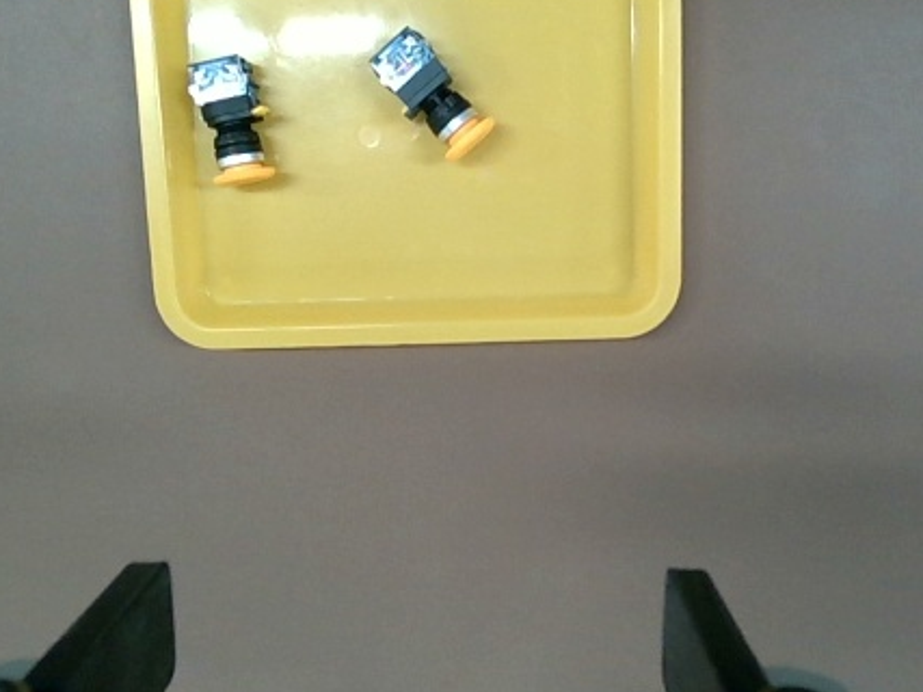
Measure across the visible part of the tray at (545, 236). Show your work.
Physical span ≈ 33.4 cm
Edges: (141, 133), (679, 117)
Apparent span = √((679 − 141)² + (133 − 117)²) = 538 px
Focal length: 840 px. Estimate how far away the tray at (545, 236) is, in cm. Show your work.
Distance from the camera = focal length × physical span / apparent span = 840 × 33.4 / 538 = 52.1 cm
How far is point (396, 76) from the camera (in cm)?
50.9
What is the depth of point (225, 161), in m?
0.52
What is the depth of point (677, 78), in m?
0.52
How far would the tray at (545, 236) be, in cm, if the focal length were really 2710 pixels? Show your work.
Distance from the camera = focal length × physical span / apparent span = 2710 × 33.4 / 538 = 168.2 cm
